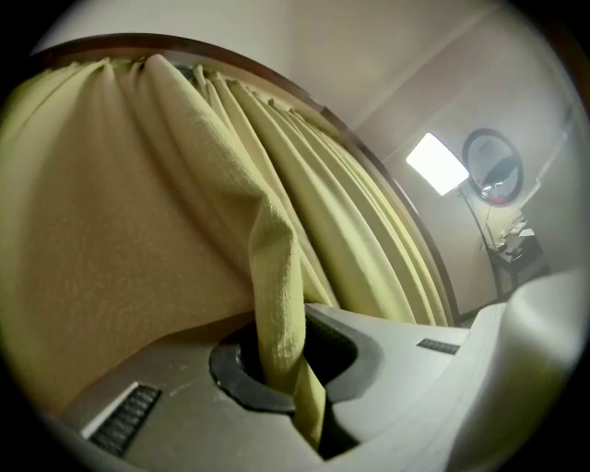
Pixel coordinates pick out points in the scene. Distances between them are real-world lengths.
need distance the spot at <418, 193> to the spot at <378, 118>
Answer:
42.5 inches
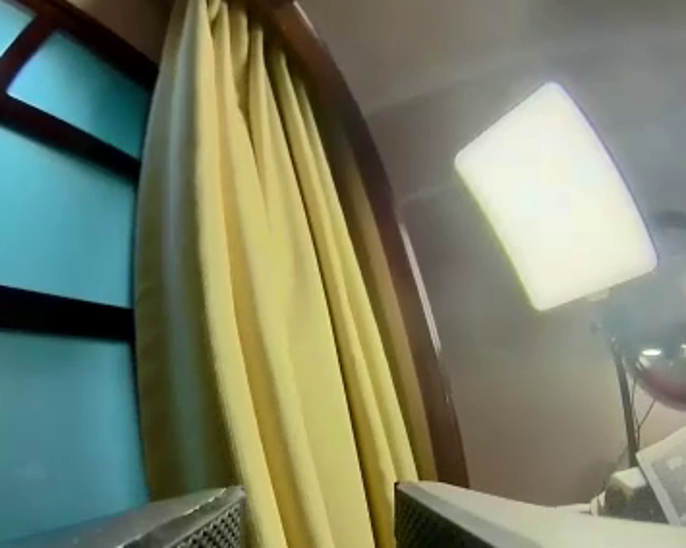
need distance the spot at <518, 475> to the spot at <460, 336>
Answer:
17.8 inches
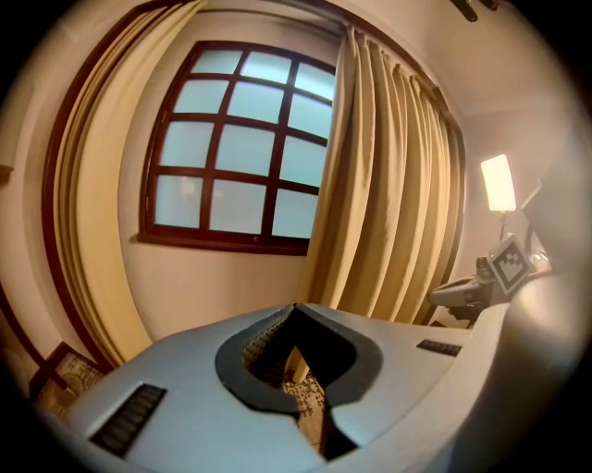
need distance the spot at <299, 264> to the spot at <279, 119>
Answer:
28.0 inches
